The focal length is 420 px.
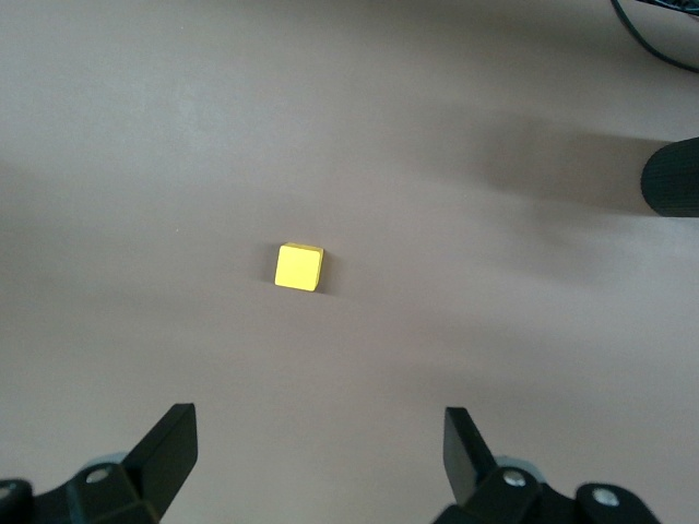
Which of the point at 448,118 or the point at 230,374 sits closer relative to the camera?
the point at 448,118

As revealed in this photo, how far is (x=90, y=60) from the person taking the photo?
53.2 cm

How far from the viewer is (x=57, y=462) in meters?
0.610

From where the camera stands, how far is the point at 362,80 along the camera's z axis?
20.87 inches

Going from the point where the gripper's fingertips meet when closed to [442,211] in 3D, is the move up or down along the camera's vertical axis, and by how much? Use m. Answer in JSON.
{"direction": "up", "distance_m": 0.128}

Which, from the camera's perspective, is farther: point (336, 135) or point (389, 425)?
point (389, 425)

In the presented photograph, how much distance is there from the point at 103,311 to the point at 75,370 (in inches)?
3.83

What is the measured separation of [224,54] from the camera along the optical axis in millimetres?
529

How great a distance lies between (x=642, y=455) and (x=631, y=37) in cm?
56.1

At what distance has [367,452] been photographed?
0.599m

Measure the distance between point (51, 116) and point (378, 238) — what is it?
45.3 cm

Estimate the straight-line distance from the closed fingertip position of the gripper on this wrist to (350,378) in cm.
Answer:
43.2

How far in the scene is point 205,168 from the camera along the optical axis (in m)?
0.548

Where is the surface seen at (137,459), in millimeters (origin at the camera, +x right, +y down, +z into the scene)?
(-59, 54, 115)

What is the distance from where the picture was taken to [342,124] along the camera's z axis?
538mm

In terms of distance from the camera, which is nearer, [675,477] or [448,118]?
[448,118]

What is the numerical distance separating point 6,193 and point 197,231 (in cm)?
26.0

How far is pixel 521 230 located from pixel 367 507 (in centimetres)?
44.9

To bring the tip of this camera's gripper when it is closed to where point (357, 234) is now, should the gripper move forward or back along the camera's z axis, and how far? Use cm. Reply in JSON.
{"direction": "forward", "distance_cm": 39.3}

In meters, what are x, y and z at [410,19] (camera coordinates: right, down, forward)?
(0.072, -0.303, 0.519)

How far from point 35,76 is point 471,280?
0.622 m

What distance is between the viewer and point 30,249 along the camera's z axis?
56.7 cm

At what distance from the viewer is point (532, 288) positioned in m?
0.563

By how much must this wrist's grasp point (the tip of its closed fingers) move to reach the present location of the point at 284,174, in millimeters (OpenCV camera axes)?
(-77, -176, 384)

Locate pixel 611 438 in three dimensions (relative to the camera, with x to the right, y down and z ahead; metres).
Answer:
(0.365, 0.246, 0.590)
